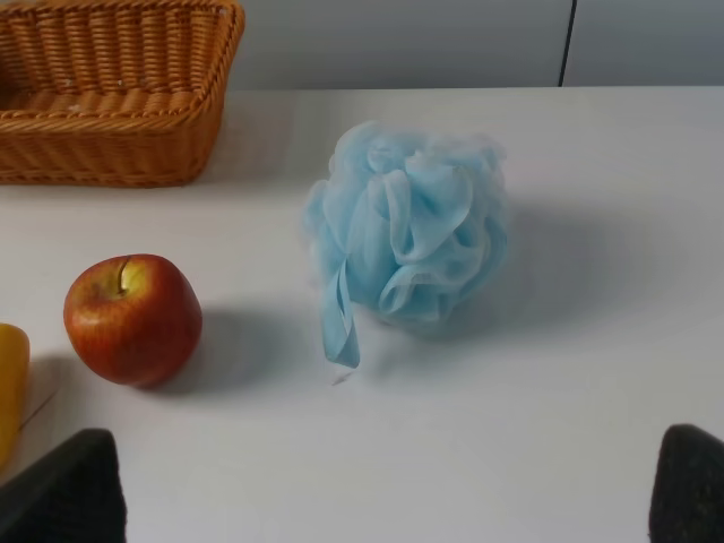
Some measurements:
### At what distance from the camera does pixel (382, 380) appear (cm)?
The camera is 39.6 cm from pixel (382, 380).

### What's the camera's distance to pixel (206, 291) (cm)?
44.6 cm from the camera.

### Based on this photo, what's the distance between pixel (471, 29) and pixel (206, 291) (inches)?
Approximately 13.1 in.

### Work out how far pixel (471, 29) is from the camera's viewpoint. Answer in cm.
The camera is 59.5 cm from pixel (471, 29).

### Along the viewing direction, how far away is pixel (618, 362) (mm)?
Looks like 395 mm.

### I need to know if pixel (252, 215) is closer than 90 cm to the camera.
Yep.

